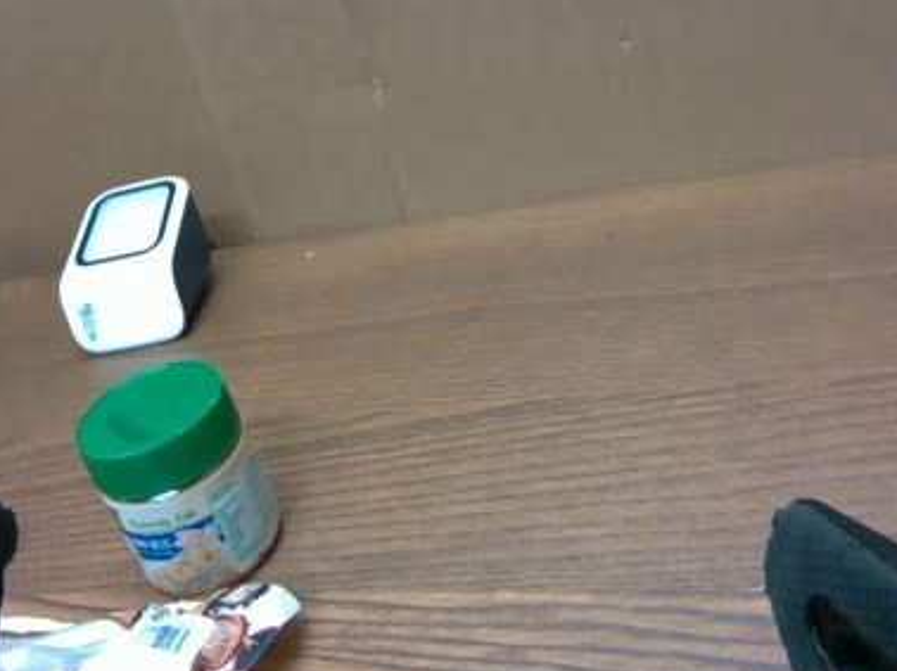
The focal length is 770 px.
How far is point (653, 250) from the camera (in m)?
0.51
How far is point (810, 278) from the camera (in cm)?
44.0
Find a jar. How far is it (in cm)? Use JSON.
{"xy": [176, 470], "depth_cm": 30.9}
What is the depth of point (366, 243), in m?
0.64
